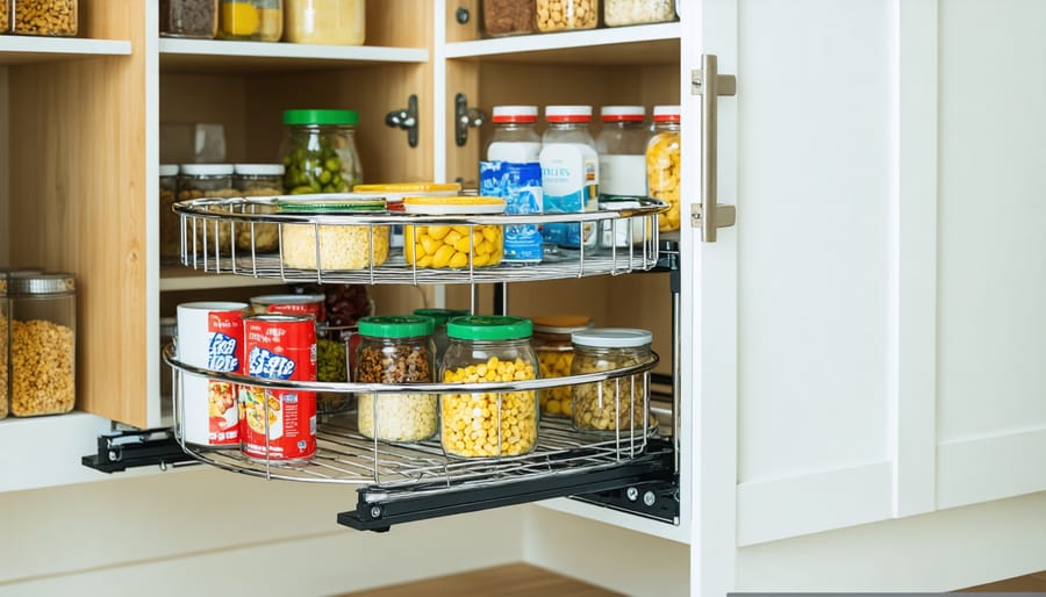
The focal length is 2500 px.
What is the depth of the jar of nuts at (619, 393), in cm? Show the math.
Endpoints: (613, 327), (613, 433)
Actual span ~ 8.6 cm
Span in the image = 433 - 327 = 106 px
Depth = focal length * actual span / span in the image = 2500 * 8.6 / 106 = 202.8 cm
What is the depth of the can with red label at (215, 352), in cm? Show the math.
Endpoints: (213, 301), (208, 445)
Actual span ~ 11.2 cm
Span in the image = sqrt((213 - 208)**2 + (445 - 301)**2) = 144 px
Depth = focal length * actual span / span in the image = 2500 * 11.2 / 144 = 194.4 cm
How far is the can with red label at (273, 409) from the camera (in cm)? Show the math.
Endpoints: (279, 314), (277, 461)
Actual span ~ 11.3 cm
Span in the image = sqrt((279 - 277)**2 + (461 - 314)**2) = 147 px
Depth = focal length * actual span / span in the image = 2500 * 11.3 / 147 = 192.2 cm
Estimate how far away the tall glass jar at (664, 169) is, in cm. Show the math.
Endpoints: (663, 105), (662, 232)
Actual span ~ 10.5 cm
Span in the image = sqrt((663 - 662)**2 + (232 - 105)**2) = 127 px
Depth = focal length * actual span / span in the image = 2500 * 10.5 / 127 = 206.7 cm
